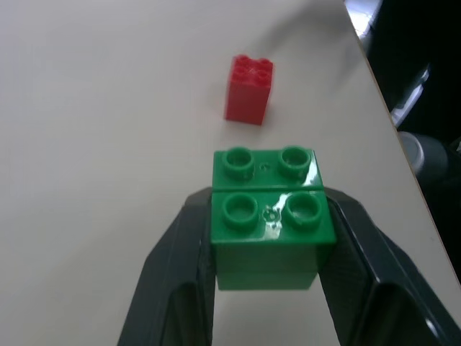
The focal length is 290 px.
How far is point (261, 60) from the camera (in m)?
0.212
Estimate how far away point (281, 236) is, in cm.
7.2
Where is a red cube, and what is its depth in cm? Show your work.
Position in the image: (250, 78)
Endpoints: (243, 122), (253, 59)
Size in the image = sqrt((253 - 243)^2 + (122 - 59)^2) = 64 px
Physical size ≈ 4.7 cm
Depth = focal length * physical size / size in the image = 290 * 4.7 / 64 = 21.3 cm
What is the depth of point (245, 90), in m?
0.203
